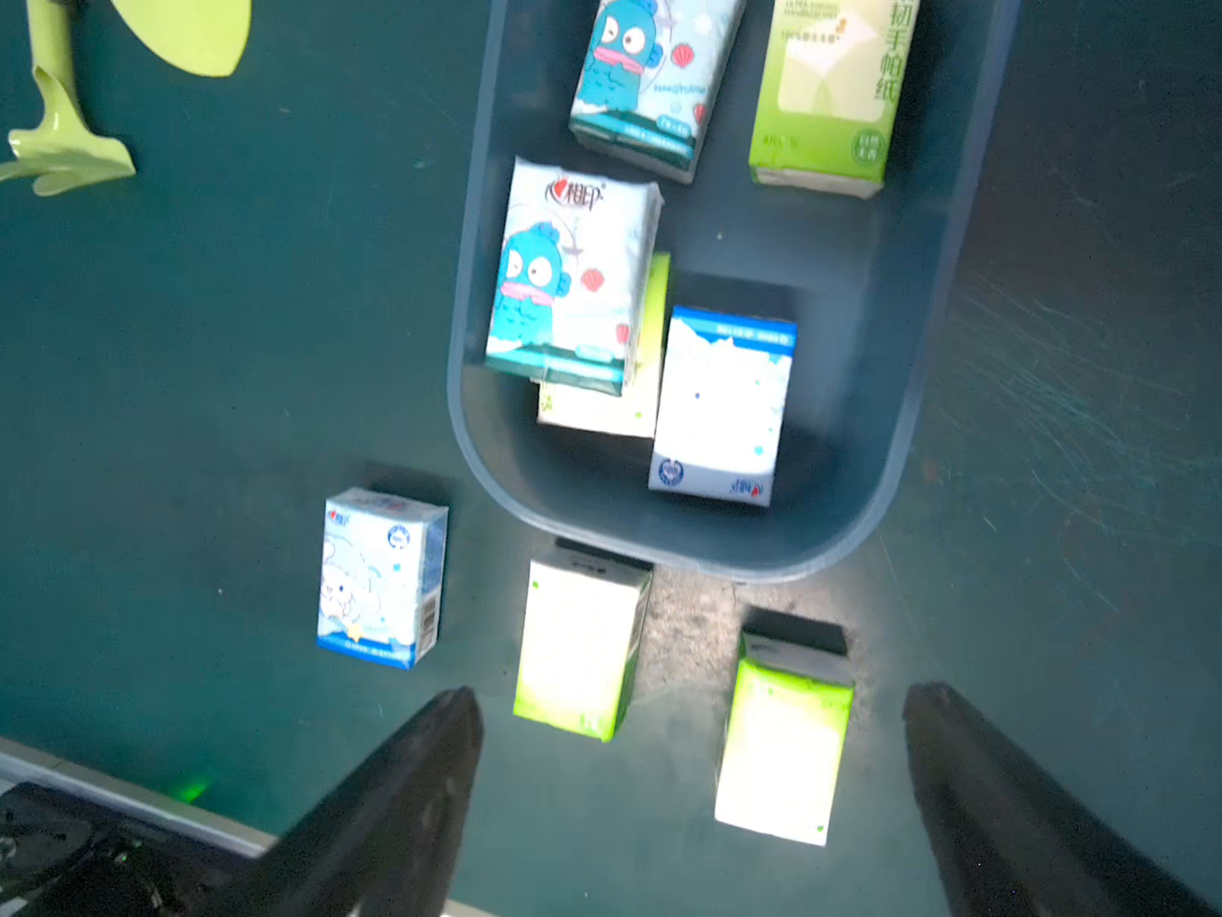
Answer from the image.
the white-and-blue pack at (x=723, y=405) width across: 5.3cm
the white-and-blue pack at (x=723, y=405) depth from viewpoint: 21.8cm
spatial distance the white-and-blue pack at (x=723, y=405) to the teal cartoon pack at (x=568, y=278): 7.8cm
